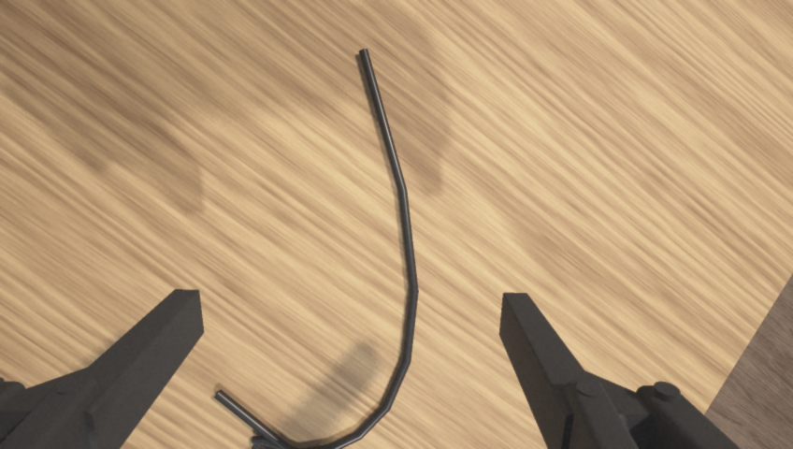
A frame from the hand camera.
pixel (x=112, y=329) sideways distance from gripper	Left 3.7 inches
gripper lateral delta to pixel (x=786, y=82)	Right 7.8 inches
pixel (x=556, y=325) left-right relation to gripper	Right
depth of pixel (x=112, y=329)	7.2 inches
